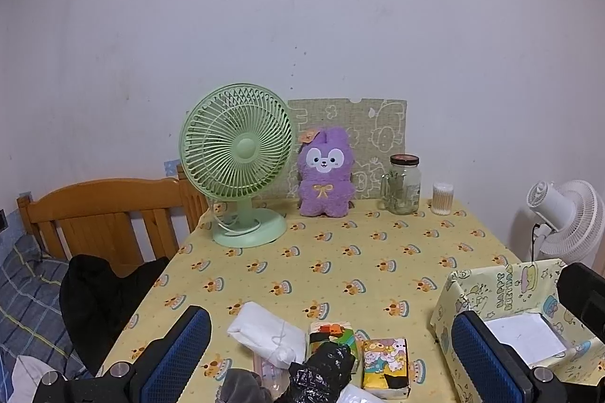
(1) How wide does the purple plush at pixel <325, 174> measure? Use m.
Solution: 0.127m
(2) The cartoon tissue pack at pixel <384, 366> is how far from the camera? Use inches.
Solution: 11.0in
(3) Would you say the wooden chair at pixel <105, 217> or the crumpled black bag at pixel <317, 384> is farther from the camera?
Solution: the wooden chair
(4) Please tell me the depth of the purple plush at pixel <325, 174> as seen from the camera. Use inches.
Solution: 26.3in
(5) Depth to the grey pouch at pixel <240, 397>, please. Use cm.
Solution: 22.9cm
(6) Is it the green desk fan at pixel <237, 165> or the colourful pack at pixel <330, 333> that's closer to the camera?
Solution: the colourful pack
